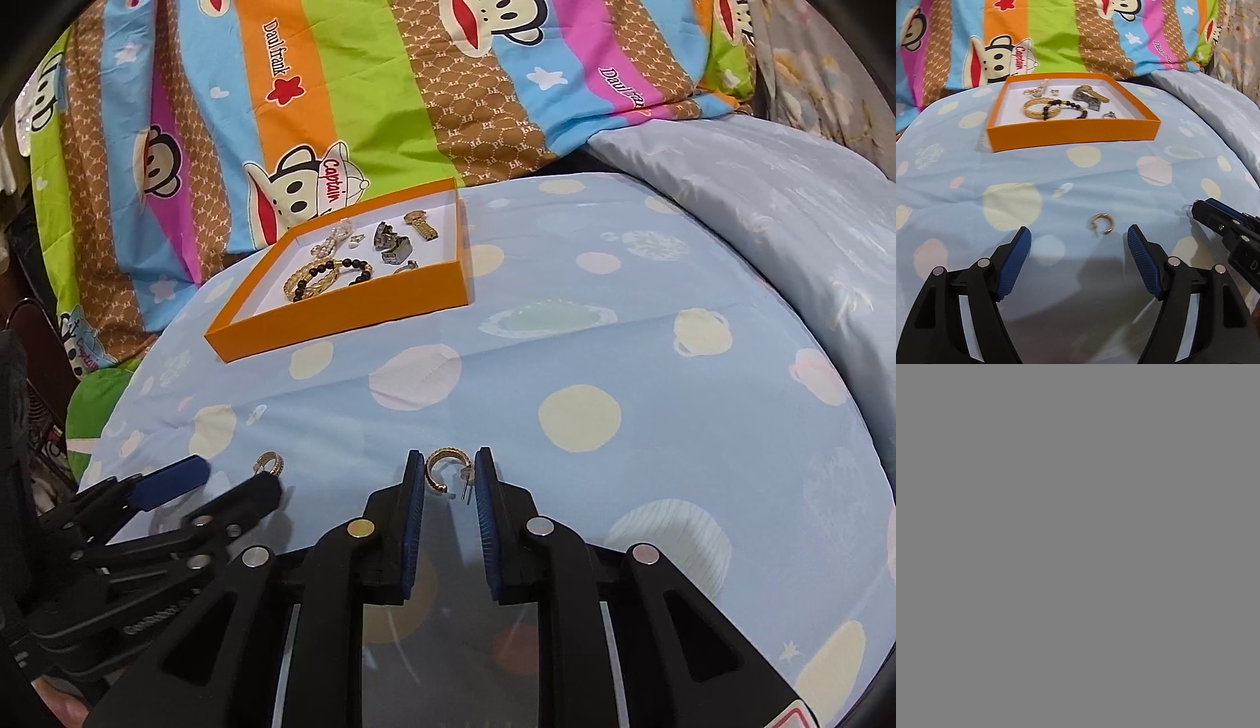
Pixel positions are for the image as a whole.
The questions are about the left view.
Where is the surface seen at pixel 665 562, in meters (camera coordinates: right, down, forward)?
(0.050, 0.043, 0.061)

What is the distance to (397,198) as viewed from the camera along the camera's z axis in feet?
1.131

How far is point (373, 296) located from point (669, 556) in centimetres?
20.2

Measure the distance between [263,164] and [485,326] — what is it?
0.502 meters

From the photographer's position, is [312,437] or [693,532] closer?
[693,532]

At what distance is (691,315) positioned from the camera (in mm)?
158

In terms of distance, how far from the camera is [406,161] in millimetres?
457

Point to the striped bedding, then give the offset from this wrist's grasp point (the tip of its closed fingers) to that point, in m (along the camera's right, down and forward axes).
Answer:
(359, 100), offset (-0.145, -0.473, 0.280)

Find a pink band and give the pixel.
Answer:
(621,89)

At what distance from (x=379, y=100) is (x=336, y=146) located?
0.102m

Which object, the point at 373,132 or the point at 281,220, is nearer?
the point at 373,132

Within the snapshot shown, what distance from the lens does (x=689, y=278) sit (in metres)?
0.178

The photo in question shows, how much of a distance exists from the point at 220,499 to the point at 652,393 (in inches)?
7.36

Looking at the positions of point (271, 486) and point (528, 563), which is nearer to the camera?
point (528, 563)

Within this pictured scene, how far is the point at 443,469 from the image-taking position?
0.140m

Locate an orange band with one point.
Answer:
(278,47)

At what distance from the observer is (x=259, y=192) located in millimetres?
457

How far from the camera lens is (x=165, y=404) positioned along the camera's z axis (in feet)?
0.797

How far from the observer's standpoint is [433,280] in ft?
0.648

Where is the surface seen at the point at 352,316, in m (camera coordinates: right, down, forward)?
(-0.063, -0.039, 0.217)
